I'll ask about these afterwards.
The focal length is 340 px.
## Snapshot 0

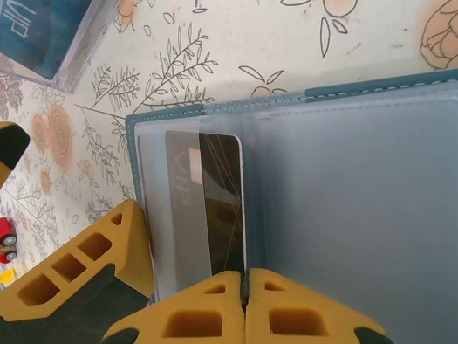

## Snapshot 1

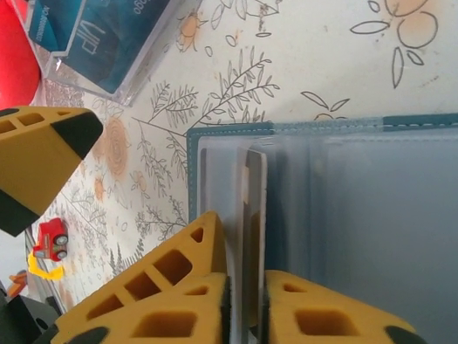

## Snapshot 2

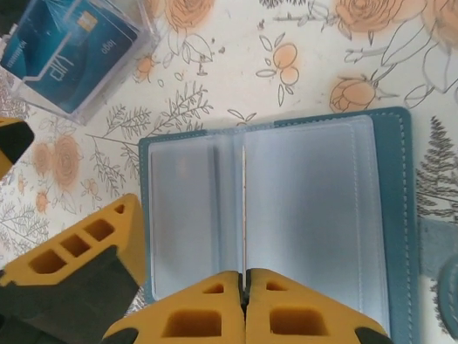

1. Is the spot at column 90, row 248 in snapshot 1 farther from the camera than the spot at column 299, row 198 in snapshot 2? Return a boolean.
True
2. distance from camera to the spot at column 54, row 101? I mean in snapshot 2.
9.8 inches.
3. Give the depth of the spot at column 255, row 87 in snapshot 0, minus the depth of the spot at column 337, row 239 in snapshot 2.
-1.1 inches.
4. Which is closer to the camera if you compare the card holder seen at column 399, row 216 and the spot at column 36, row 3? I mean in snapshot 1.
The card holder seen at column 399, row 216.
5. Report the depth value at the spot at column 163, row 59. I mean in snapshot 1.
7.2 inches.
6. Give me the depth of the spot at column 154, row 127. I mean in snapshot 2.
8.6 inches.
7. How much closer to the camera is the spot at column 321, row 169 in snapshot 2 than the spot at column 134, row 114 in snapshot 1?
3.1 inches.
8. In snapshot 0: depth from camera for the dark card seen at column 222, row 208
4.4 inches.
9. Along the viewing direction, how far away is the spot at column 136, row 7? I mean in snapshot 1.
6.4 inches.
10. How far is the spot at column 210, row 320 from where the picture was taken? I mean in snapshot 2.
2.8 inches.
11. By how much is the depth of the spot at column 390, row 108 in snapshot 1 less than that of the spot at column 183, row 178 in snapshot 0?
1.5 inches.
